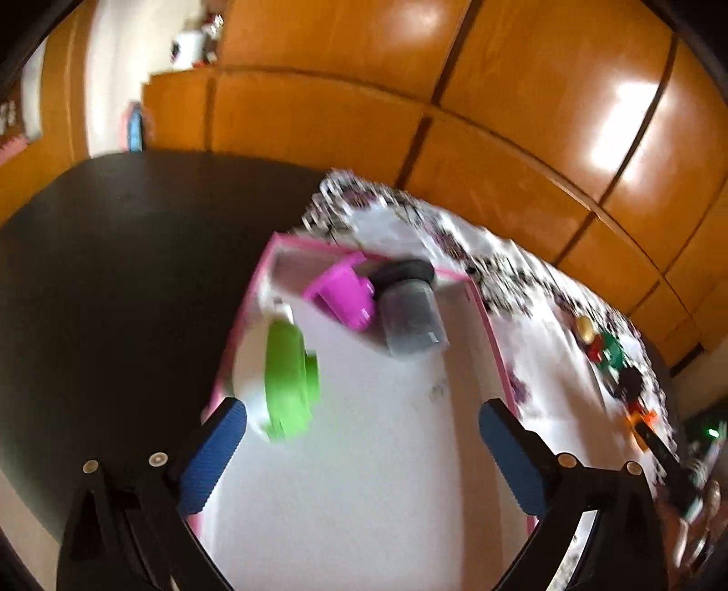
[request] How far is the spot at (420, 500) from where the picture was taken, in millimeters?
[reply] 142 millimeters
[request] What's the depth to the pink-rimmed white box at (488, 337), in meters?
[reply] 0.212 meters
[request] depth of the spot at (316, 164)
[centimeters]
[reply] 43.6 centimeters
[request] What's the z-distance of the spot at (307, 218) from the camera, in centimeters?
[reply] 30.1 centimeters
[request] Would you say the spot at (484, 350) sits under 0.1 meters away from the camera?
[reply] no
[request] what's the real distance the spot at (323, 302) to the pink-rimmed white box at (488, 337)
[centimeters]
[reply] 13.8 centimeters
